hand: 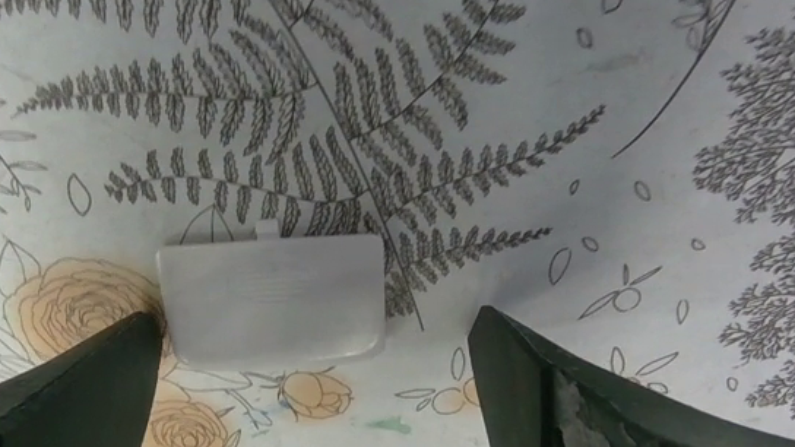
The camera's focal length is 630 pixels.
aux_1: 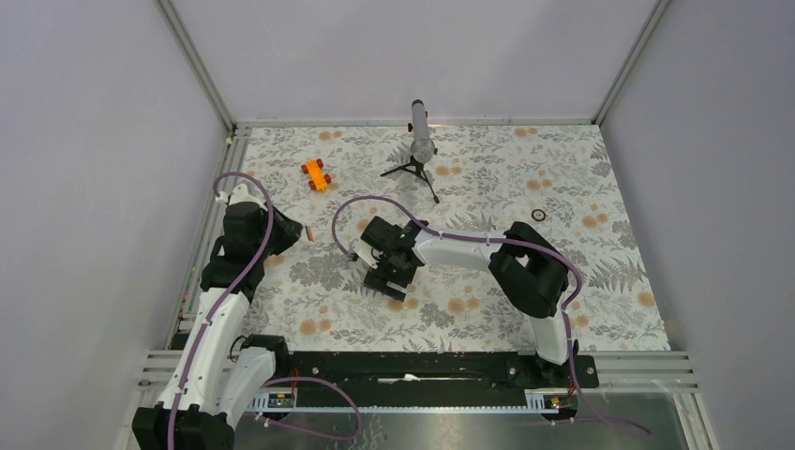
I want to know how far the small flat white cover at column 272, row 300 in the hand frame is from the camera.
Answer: 14.5 cm
